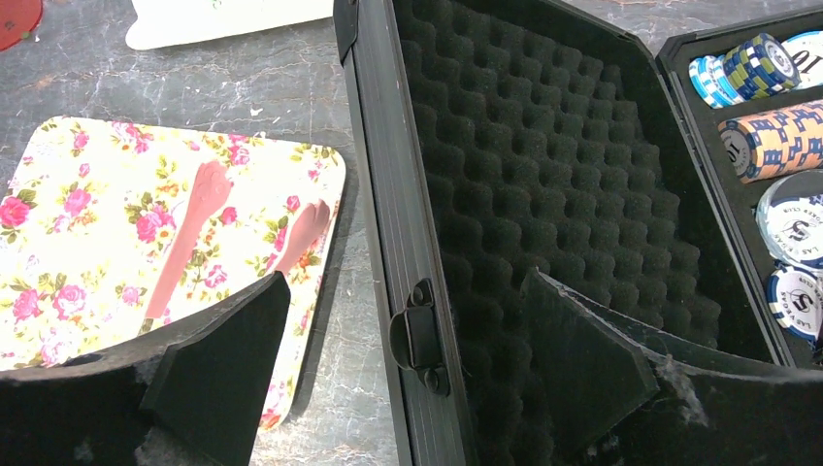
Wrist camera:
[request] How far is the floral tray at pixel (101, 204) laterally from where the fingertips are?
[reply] Left 263 mm
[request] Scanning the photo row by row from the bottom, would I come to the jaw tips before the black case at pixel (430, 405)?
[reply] No
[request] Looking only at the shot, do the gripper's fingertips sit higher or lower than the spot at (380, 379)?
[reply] Higher
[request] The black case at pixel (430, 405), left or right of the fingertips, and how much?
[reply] Right 7 mm
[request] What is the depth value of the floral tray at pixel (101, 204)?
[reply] 358 mm
